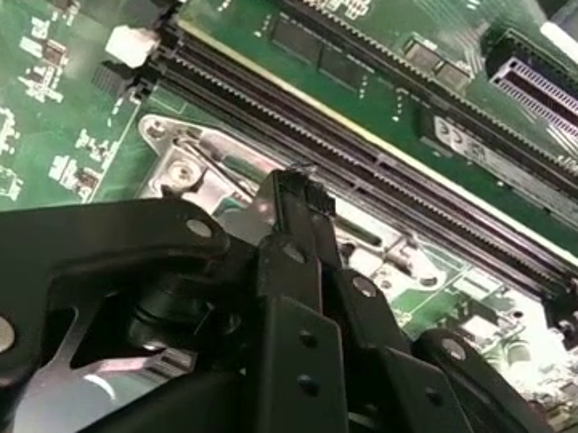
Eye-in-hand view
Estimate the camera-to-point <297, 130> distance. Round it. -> 17 centimeters
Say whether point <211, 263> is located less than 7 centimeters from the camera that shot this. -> no
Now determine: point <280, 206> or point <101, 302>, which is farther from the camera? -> point <280, 206>
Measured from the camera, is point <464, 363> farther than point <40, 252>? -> yes
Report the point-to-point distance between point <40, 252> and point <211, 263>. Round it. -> 3 centimeters
